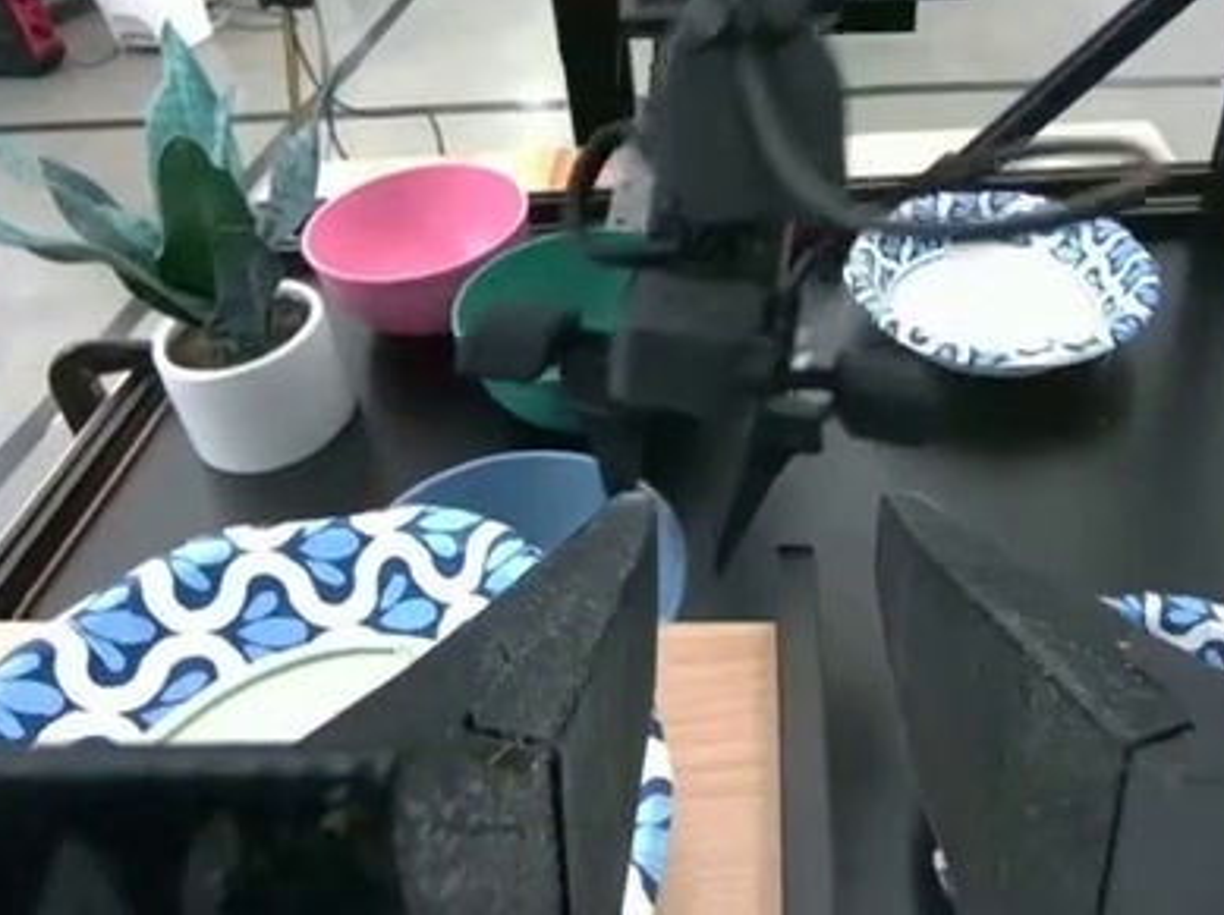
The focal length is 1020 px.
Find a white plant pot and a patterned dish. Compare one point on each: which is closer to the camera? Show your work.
White plant pot: at (265, 410), depth ≈ 57.6 cm
Patterned dish: at (265, 595), depth ≈ 29.0 cm
Depths: 29.0 < 57.6
Answer: patterned dish
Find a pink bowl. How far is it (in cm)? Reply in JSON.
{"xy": [398, 240], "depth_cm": 71.7}
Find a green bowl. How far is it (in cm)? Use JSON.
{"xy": [545, 271], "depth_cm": 63.3}
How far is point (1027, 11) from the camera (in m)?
3.27
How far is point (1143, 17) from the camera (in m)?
0.63
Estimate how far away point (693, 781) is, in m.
0.27
